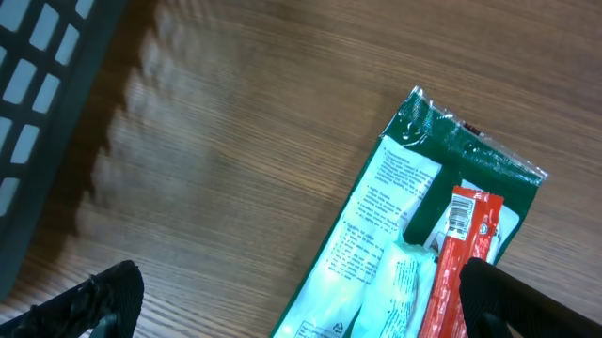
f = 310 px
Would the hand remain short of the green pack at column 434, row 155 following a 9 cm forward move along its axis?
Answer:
yes
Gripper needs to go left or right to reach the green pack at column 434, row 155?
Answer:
right
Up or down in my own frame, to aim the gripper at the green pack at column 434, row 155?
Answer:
down
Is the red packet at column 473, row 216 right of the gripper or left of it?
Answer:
right
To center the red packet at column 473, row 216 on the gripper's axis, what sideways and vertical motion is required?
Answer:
12.4 cm to the right and 5.4 cm down
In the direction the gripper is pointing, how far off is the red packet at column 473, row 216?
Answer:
around 11.1 cm
